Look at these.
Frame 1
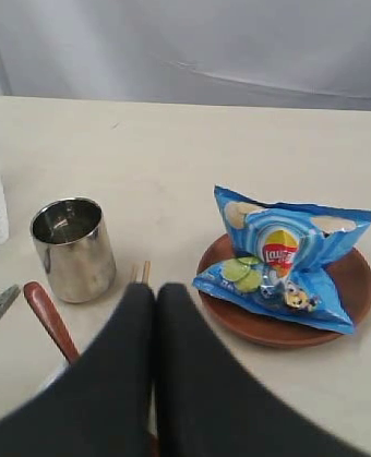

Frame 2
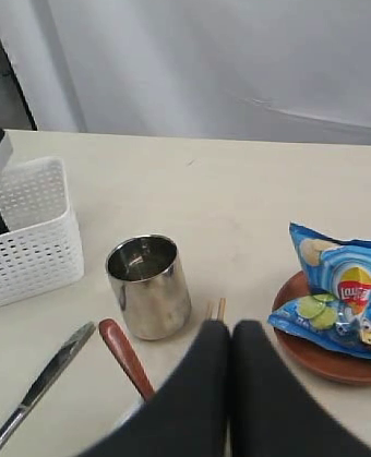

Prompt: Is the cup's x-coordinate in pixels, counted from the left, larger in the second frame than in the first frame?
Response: yes

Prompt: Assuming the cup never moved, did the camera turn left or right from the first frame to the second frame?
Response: left

